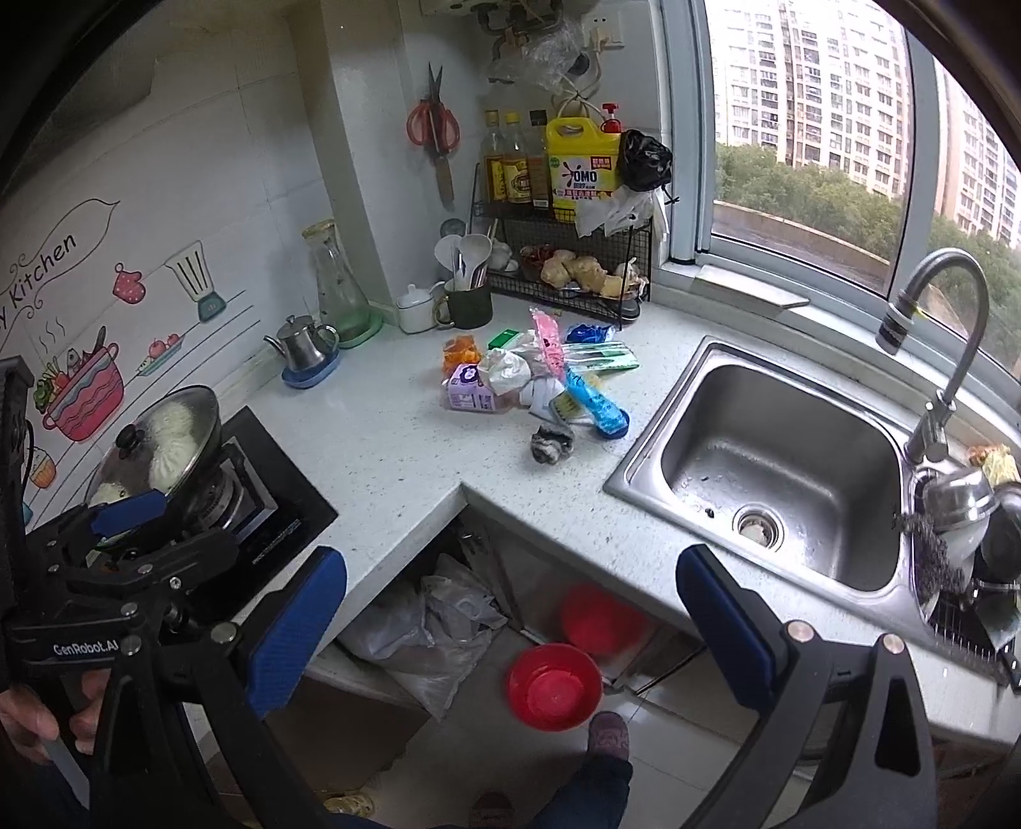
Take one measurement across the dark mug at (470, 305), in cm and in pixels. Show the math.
Physical size ≈ 10.8 cm
Edges: (437, 303), (492, 307)
Apparent size = √((492 - 437)² + (307 - 303)²) = 55 px
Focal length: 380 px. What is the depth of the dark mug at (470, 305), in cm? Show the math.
Distance from the camera = focal length × physical size / apparent size = 380 × 10.8 / 55 = 74.6 cm
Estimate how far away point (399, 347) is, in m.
0.707
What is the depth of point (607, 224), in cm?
55.3
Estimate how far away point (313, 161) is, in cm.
56.4
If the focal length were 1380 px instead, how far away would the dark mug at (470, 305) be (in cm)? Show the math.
Distance from the camera = focal length × physical size / apparent size = 1380 × 10.8 / 55 = 271.0 cm
